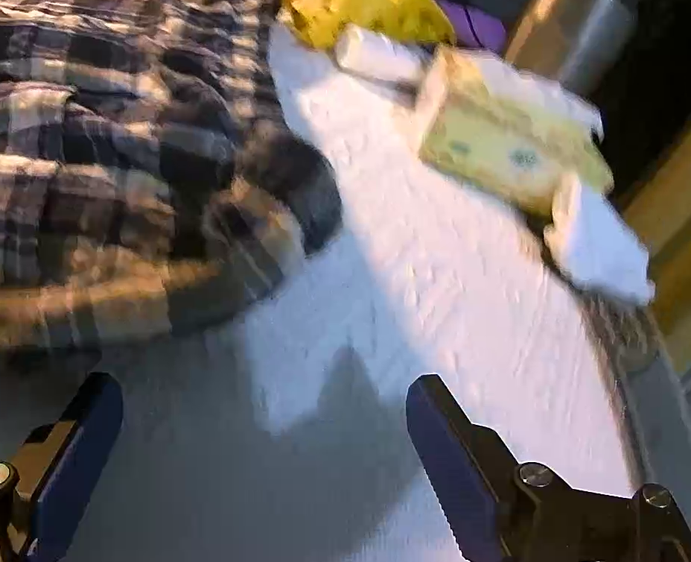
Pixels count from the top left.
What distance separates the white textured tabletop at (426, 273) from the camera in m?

0.203

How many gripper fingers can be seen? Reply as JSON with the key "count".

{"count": 2}

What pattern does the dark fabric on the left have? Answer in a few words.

A plaid (checked) pattern

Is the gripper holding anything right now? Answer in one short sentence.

No, the gripper is open with nothing between its fingers.

